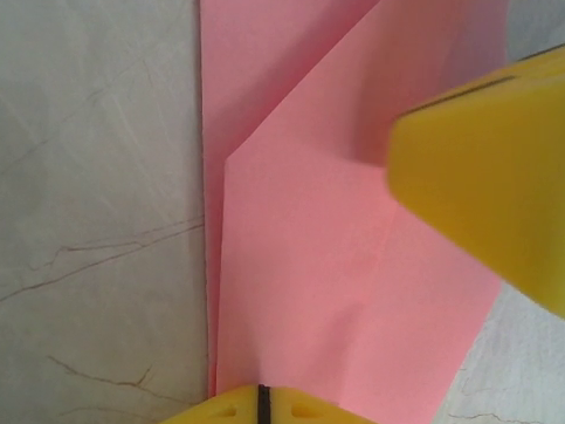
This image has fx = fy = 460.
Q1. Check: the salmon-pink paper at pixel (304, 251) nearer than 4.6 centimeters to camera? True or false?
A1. false

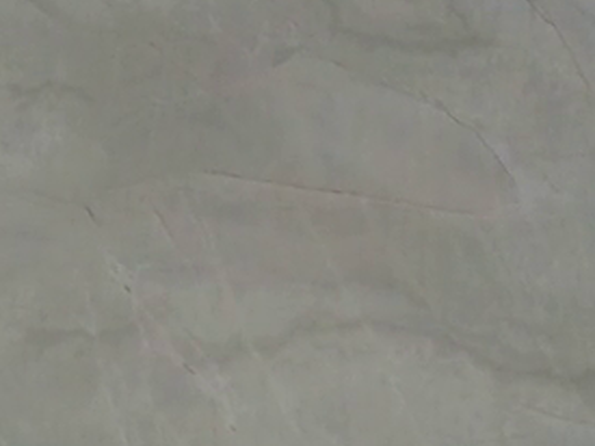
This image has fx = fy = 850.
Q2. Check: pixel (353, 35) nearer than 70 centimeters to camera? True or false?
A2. true

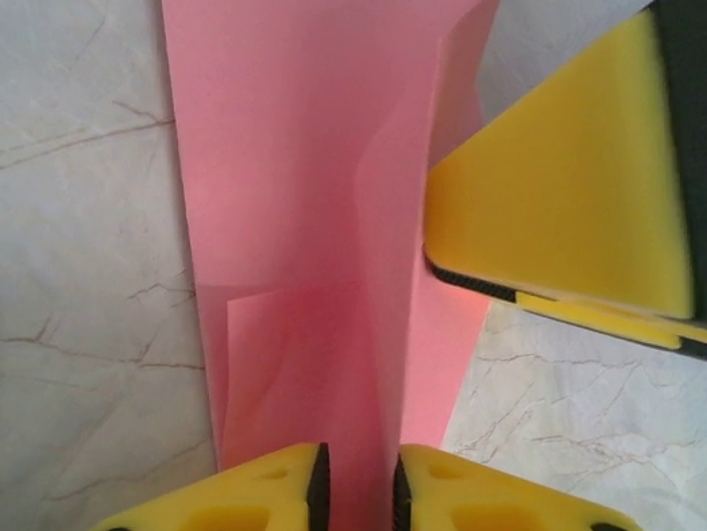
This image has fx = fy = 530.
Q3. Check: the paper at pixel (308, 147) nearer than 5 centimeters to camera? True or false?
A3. false

